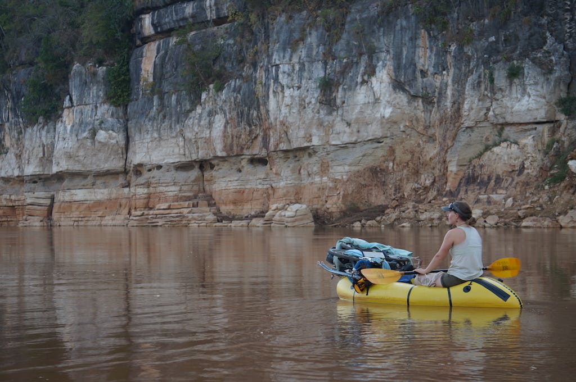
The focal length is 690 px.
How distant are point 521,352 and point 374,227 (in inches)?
945

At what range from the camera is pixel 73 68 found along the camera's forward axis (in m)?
45.5

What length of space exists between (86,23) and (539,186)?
103 ft

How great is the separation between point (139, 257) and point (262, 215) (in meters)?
19.5

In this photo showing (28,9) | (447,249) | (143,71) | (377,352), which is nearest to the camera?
(377,352)

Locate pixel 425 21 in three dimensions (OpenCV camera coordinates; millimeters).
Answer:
(6287, -7778, 31422)

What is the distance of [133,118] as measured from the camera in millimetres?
42969

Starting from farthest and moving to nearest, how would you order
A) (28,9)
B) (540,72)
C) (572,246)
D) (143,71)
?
1. (28,9)
2. (143,71)
3. (540,72)
4. (572,246)

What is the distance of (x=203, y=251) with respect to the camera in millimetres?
17297

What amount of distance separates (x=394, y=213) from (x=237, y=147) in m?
10.7

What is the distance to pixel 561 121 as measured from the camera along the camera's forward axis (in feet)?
91.2

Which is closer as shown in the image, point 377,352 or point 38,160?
point 377,352

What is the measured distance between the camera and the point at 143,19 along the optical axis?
43.1 m

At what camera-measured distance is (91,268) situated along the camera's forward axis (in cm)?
1319

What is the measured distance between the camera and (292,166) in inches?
1394

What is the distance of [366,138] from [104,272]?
2164 centimetres

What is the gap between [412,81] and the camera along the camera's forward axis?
3127 centimetres

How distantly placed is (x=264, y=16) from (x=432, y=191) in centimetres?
1413

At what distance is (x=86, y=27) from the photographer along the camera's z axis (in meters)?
44.8

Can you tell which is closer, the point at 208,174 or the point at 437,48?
the point at 437,48

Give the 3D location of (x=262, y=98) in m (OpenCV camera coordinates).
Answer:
(-1.35, -4.89, 36.31)

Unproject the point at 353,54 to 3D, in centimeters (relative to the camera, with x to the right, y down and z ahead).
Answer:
(316, -660, 3312)
